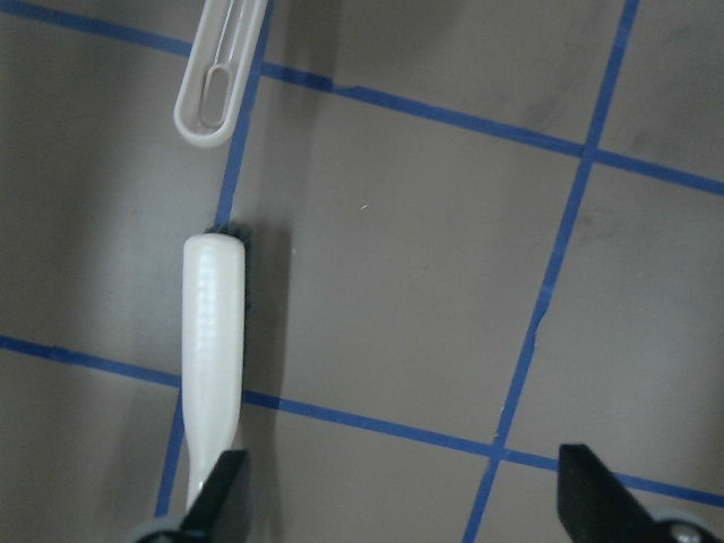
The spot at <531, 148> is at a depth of 374 millimetres.
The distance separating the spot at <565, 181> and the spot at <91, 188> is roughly 339 millimetres.
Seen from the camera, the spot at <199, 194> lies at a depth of 373 millimetres.
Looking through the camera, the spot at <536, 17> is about 360 millimetres away.
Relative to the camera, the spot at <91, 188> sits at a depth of 370 millimetres.
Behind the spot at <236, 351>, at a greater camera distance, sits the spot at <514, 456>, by 71 millimetres.
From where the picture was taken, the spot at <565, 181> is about 378 millimetres away.
